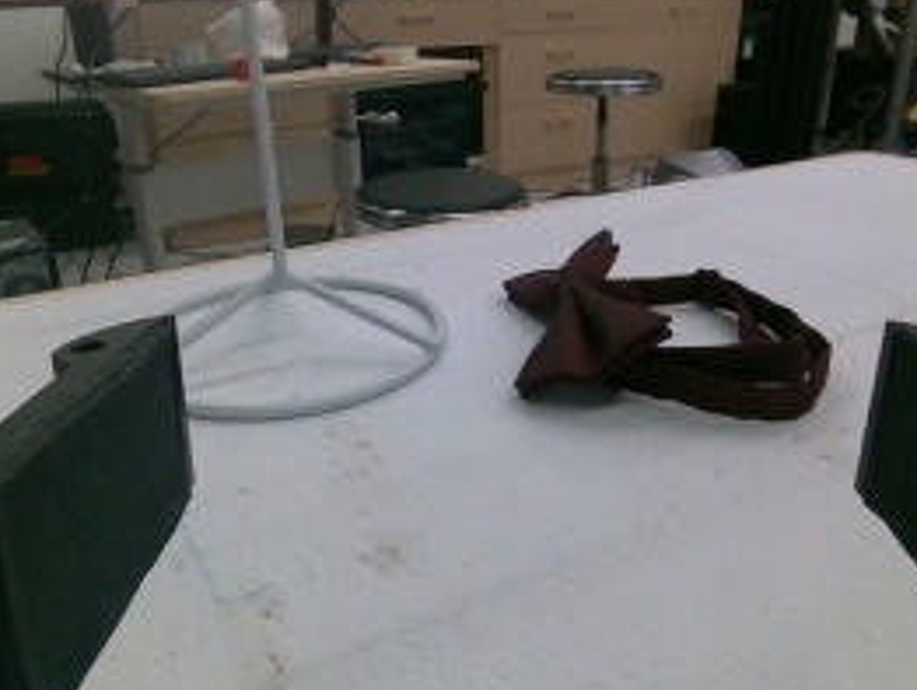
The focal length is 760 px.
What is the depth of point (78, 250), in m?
2.636
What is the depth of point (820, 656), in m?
0.168
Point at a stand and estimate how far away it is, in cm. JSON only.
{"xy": [425, 334], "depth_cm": 32.7}
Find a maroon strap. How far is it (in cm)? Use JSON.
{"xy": [754, 376], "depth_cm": 25.9}
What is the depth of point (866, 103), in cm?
346.0
